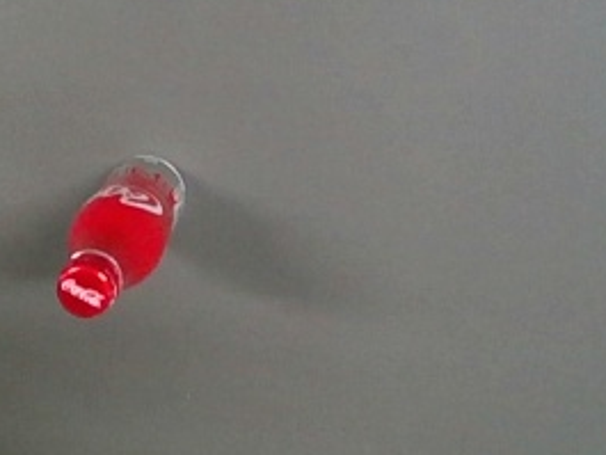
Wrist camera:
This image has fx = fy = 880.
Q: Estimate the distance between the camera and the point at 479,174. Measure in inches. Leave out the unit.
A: 23.4
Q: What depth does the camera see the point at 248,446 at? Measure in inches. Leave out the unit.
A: 25.3
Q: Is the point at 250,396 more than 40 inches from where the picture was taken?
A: No
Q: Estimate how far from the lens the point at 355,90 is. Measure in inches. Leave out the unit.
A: 22.6
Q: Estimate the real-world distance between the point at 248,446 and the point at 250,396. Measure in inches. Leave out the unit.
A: 1.6
